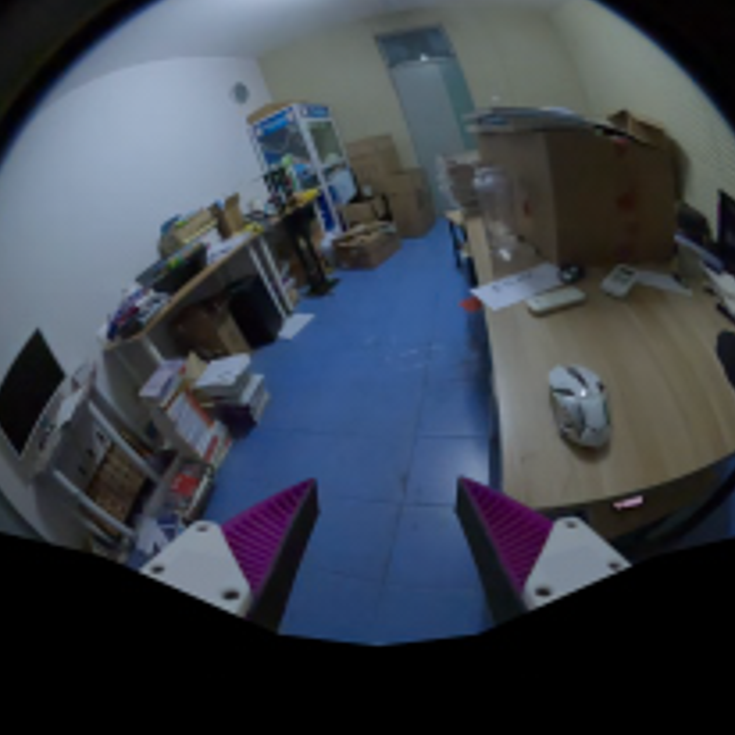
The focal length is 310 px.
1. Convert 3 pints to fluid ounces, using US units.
48 US fluid ounces
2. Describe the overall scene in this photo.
A cluttered office or storage room is seen through a wide-angle lens, with a blue tiled floor running down the middle. Desks, papers and cardboard boxes line both sides, and a door stands at the far end. Two gripper fingers with purple ridged parts reach in from the bottom.
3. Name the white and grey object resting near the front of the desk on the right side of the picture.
It is a computer mouse.
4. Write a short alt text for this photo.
Wide-angle view of a gripper in a cluttered room with desks, boxes and a blue floor.
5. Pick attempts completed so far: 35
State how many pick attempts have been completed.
35 pick attempts
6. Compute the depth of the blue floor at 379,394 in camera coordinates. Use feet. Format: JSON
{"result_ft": 4.9}
